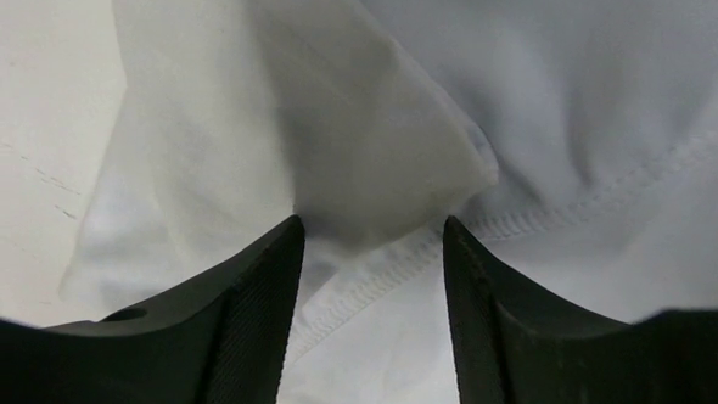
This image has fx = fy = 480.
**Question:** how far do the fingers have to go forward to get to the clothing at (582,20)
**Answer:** 2 cm.

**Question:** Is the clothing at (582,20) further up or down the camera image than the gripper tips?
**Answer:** Up.

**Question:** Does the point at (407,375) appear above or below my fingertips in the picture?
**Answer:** Below.

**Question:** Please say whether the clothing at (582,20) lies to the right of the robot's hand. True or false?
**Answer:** True.

